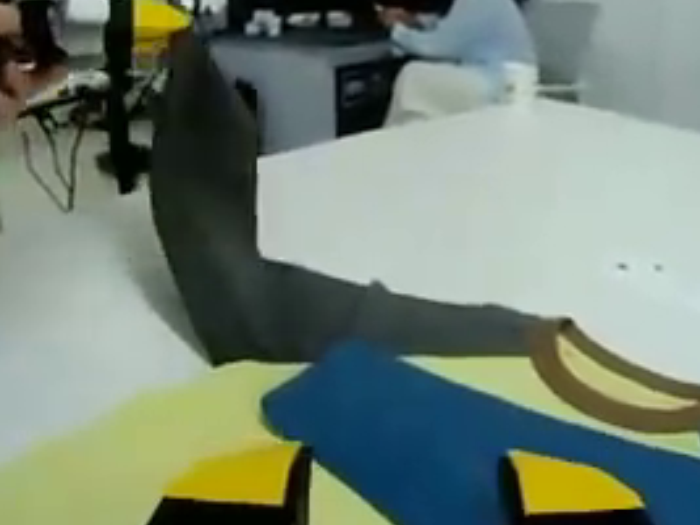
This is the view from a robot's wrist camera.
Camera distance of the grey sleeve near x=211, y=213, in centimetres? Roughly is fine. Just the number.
39
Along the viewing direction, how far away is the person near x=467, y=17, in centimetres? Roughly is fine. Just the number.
194
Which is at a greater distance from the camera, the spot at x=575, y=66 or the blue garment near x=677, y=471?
spot at x=575, y=66
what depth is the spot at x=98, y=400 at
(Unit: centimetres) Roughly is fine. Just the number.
31
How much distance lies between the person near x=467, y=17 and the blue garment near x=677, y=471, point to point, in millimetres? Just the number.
2020
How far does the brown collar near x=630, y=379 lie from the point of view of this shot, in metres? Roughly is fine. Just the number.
0.31
